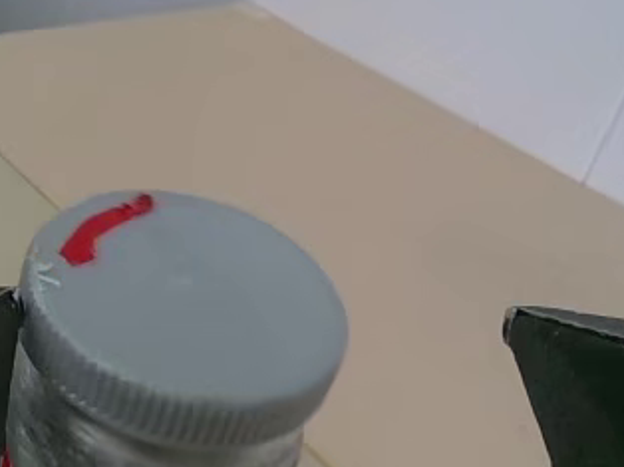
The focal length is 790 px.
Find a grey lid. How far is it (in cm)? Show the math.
Position in the image: (199, 330)
Endpoints: (23, 275), (338, 365)
Size in pixels = sqrt((338 - 23)^2 + (365 - 275)^2) = 328 px
Actual size ≈ 4.1 cm
Depth = focal length * actual size / size in pixels = 790 * 4.1 / 328 = 9.9 cm
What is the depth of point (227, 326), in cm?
9.4
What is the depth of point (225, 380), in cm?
8.7
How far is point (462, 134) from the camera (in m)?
0.686
